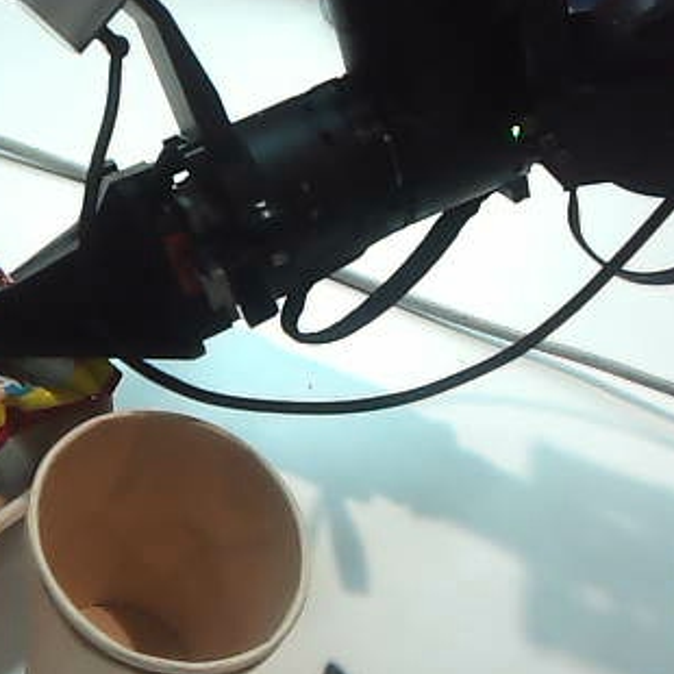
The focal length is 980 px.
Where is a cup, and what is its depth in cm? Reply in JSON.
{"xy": [166, 540], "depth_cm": 30.6}
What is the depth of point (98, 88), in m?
0.579
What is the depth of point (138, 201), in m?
0.294
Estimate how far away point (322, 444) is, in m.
0.421
